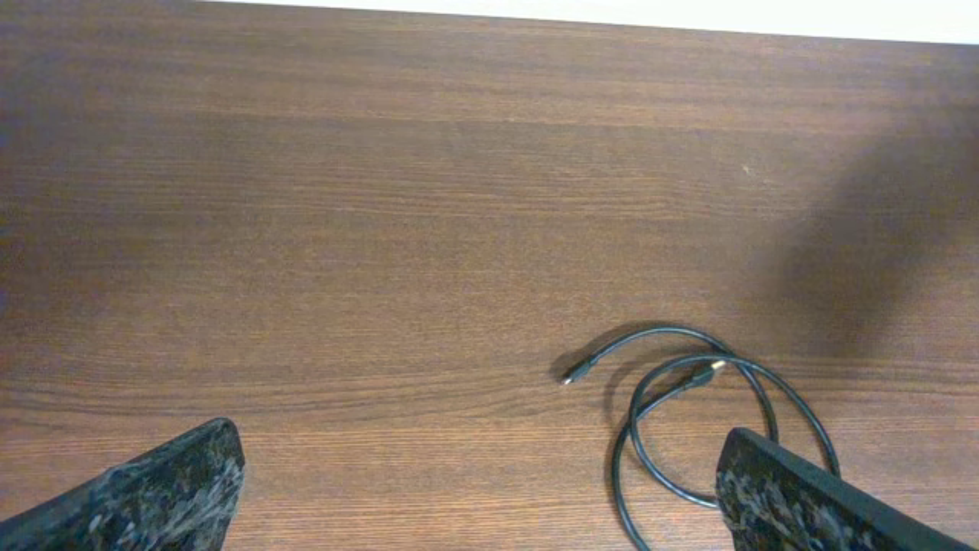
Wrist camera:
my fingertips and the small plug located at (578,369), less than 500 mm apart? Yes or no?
Yes.
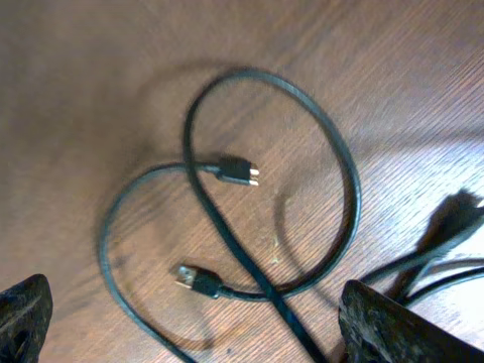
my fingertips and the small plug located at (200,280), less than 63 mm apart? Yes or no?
No.
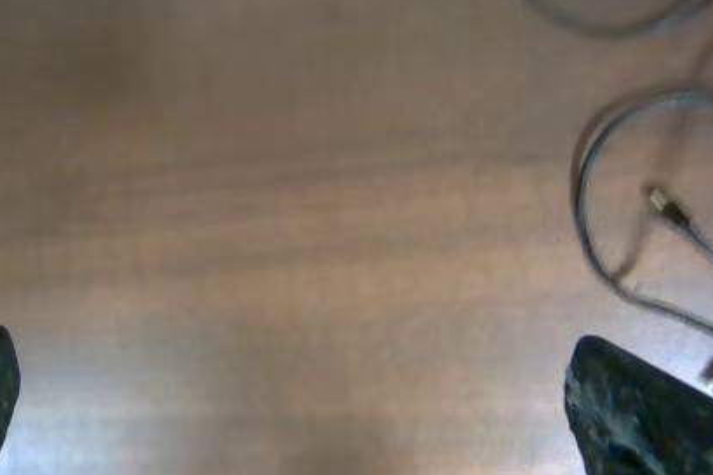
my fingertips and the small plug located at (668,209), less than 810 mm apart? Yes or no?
Yes.
